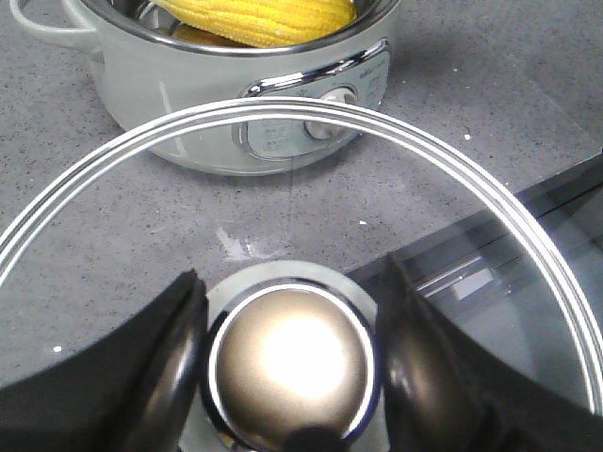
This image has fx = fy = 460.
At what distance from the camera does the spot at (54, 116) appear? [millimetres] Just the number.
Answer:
399
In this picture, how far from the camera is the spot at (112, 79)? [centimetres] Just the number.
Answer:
31.0
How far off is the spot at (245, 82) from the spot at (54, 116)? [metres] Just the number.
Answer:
0.217
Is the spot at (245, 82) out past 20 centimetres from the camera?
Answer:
Yes.
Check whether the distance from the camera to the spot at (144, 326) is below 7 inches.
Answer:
Yes.
